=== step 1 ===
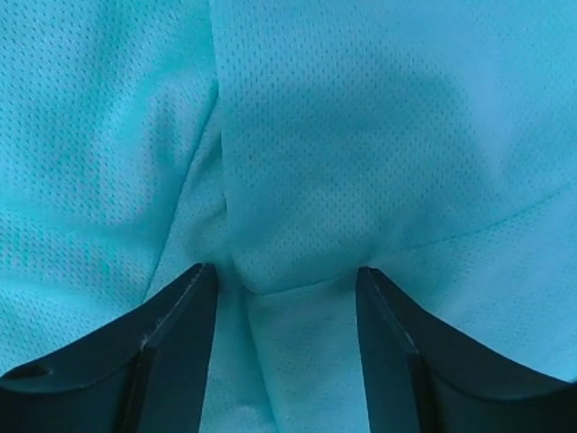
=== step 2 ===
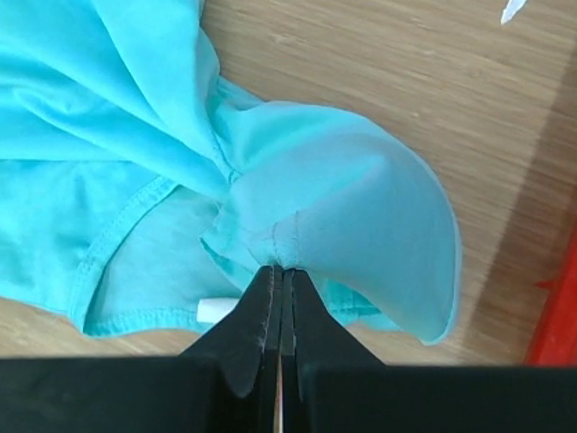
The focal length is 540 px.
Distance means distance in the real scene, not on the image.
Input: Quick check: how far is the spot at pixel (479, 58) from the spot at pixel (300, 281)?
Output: 262 mm.
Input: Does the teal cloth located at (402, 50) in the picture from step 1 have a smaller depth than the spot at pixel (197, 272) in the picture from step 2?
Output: Yes.
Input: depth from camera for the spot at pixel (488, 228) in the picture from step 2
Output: 321 mm.
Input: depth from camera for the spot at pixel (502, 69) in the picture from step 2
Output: 333 mm.
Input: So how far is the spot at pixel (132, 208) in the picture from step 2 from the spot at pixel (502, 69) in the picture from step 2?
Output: 250 mm.
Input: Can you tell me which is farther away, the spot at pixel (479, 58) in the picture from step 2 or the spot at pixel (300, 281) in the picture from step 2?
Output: The spot at pixel (479, 58) in the picture from step 2.
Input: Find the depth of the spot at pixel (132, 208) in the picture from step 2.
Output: 352 mm.
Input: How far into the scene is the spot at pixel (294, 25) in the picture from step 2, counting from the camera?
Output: 357 mm.
